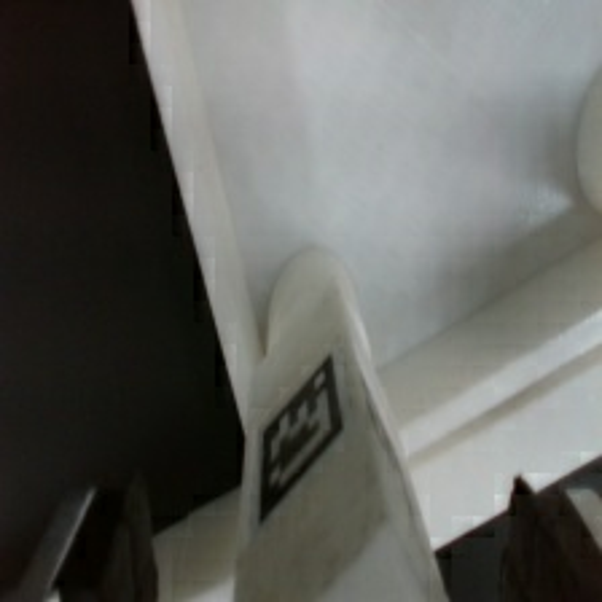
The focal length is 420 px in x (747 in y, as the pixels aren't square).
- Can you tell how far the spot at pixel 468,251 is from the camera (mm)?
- 157mm.
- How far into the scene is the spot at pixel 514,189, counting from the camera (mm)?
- 154mm.
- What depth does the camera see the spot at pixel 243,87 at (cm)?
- 14.0cm.
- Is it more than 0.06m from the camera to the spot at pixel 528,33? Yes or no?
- Yes.
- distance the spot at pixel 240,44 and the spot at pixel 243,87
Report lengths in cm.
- 0.8cm.
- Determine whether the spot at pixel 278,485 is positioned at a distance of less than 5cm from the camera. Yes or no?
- No.
